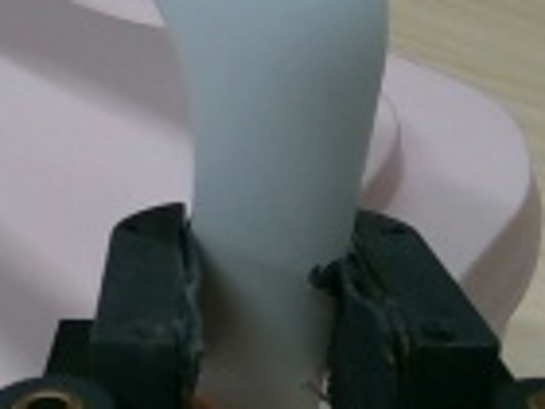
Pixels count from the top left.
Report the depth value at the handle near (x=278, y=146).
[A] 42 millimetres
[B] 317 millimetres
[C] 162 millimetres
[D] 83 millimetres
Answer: D
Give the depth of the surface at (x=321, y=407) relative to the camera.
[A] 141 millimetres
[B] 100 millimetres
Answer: B
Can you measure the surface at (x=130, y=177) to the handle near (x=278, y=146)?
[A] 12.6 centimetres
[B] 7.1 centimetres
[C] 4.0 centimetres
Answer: B
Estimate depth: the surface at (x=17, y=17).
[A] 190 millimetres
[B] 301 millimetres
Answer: A
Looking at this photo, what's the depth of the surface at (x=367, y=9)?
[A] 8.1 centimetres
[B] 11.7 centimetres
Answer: A
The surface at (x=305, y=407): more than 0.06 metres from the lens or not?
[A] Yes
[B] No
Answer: A
